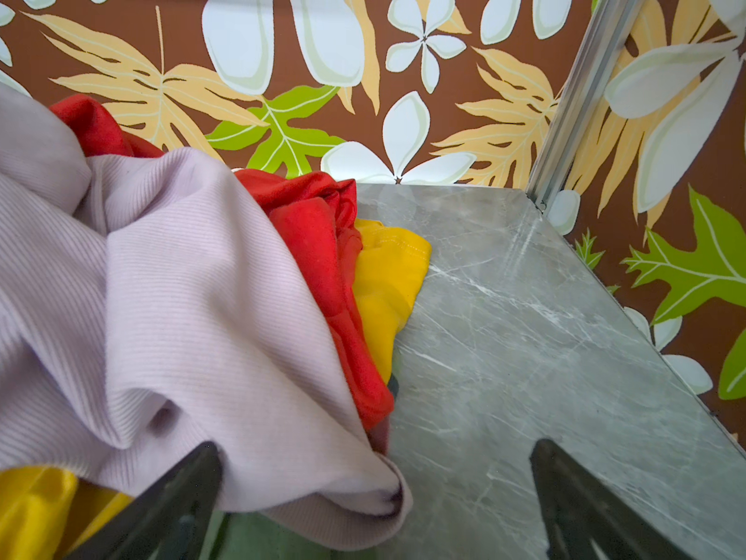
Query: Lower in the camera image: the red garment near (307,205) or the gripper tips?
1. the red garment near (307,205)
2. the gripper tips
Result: 2. the gripper tips
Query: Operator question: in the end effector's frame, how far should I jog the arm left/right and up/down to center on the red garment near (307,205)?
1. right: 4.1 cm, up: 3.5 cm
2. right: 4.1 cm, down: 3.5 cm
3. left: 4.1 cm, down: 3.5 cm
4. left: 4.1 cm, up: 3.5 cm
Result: 4. left: 4.1 cm, up: 3.5 cm
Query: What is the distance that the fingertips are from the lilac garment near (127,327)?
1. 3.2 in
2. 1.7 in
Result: 1. 3.2 in
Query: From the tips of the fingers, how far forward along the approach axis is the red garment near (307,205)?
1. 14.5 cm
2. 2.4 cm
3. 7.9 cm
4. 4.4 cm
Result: 1. 14.5 cm
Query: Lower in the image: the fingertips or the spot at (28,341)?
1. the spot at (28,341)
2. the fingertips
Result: 2. the fingertips
